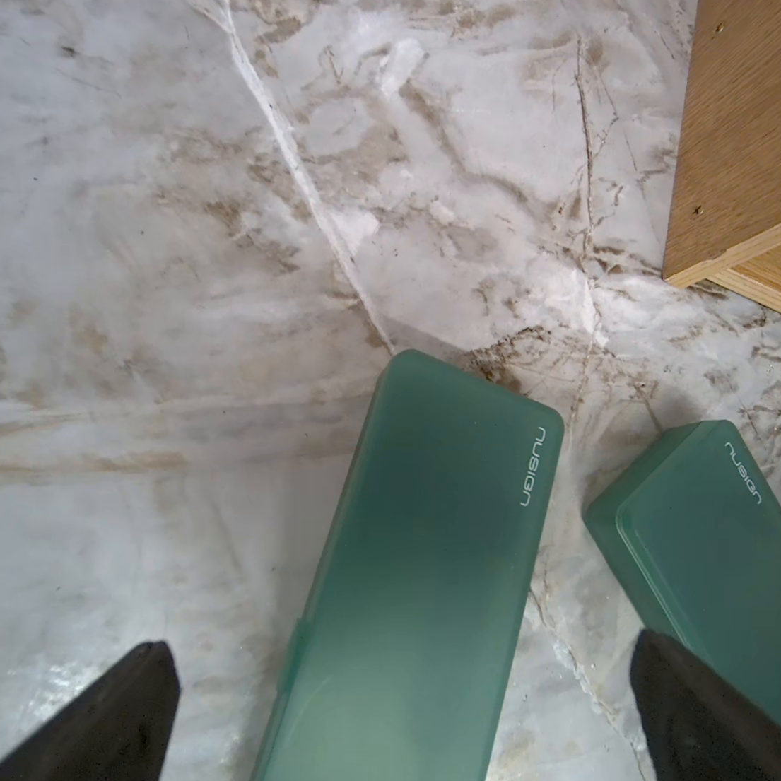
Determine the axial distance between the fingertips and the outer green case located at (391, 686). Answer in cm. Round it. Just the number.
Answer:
3
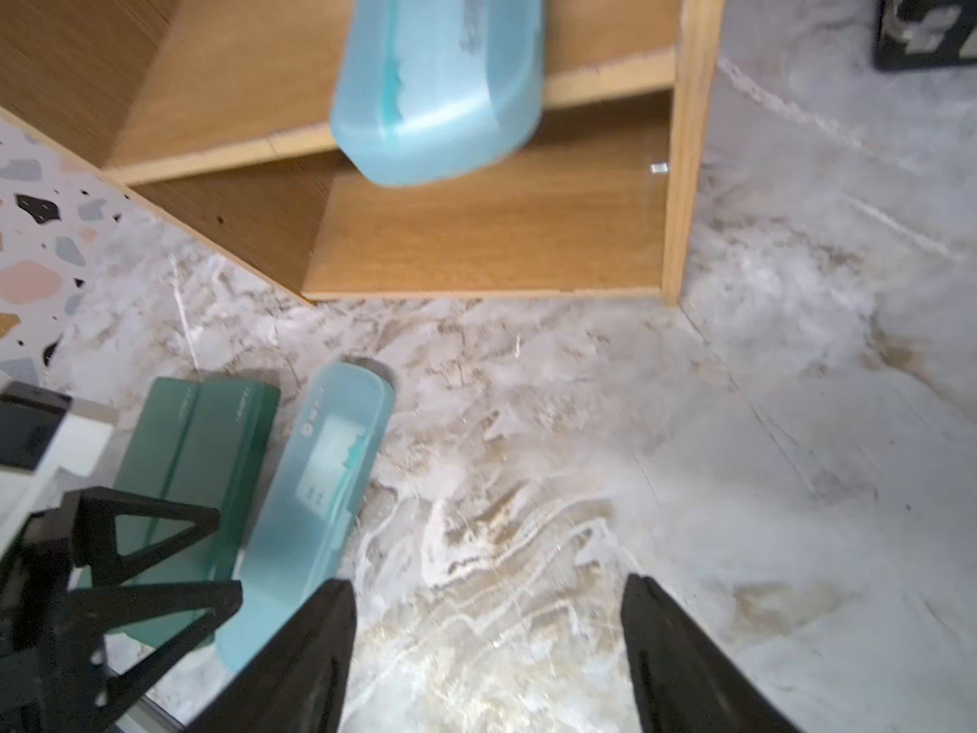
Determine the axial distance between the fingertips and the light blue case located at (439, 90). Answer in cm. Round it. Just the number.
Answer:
9
